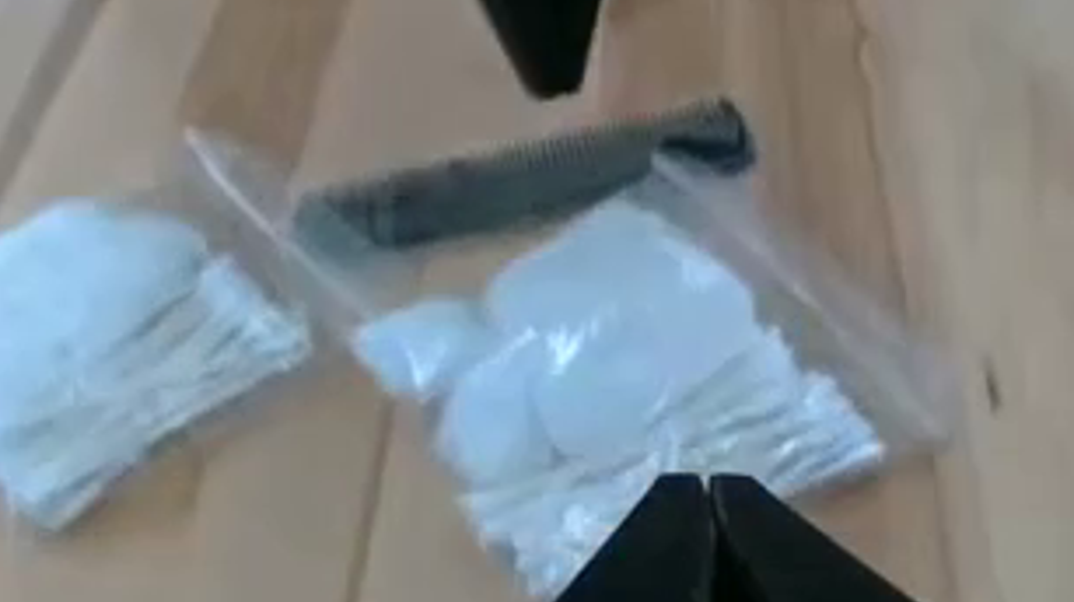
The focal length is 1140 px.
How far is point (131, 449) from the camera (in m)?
0.258
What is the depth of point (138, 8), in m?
0.388
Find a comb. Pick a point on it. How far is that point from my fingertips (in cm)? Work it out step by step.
Where the fingertips would meet: pixel (708, 519), depth ≈ 10.9 cm
Comb: pixel (533, 183), depth ≈ 31.0 cm
Ahead = object depth − fingertip depth = 31.0 − 10.9 = 20.1 cm
Right of the fingertips ≈ -2.8 cm
Down from the fingertips ≈ -5.7 cm
Distance = √(ahead² + right² + down²) = √(20.1² + (-2.8)² + (-5.7)²) = 21.1 cm
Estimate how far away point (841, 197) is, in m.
0.294
